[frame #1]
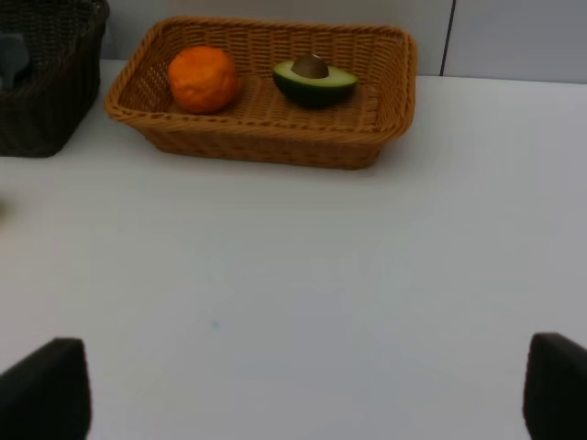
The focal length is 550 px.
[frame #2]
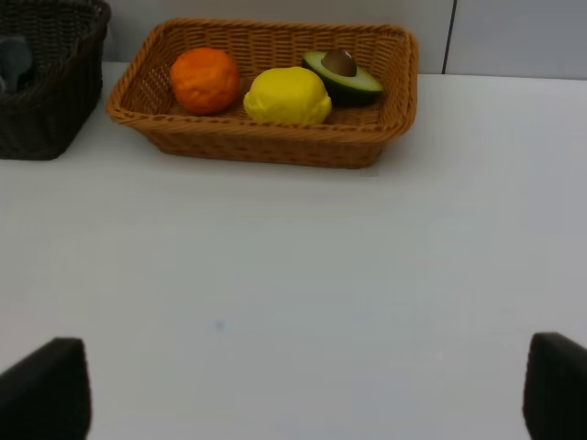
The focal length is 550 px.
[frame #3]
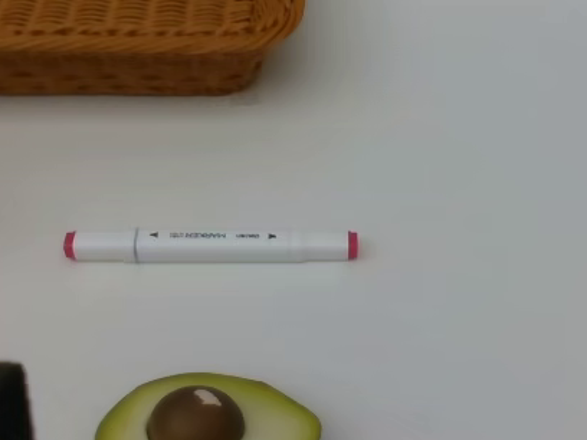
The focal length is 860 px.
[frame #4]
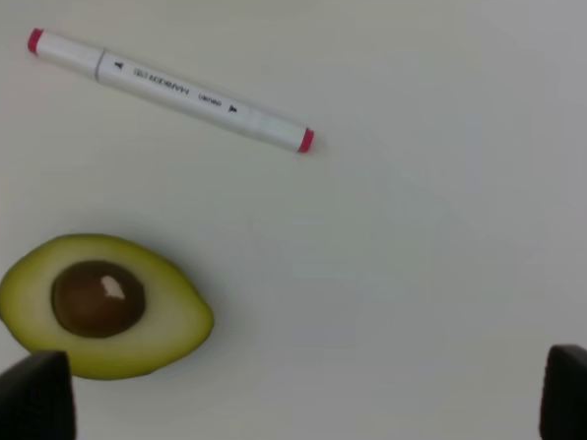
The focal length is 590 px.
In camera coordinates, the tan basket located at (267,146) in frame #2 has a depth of 533 millimeters.
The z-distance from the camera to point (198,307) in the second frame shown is 449 millimeters.
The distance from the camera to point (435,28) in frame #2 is 624 millimeters.
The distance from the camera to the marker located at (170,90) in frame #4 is 330 millimeters.
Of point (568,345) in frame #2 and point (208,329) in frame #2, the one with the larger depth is point (208,329) in frame #2.
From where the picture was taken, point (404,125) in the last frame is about 365 millimeters away.
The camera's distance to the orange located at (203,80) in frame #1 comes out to 563 millimeters.
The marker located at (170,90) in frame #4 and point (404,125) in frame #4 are 141 millimeters apart.
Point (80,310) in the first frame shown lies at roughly 450 millimeters from the camera.
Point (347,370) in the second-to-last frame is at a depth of 420 millimeters.
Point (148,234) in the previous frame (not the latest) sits 462 millimeters from the camera.
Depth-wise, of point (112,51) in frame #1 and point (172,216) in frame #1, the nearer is point (172,216) in frame #1.
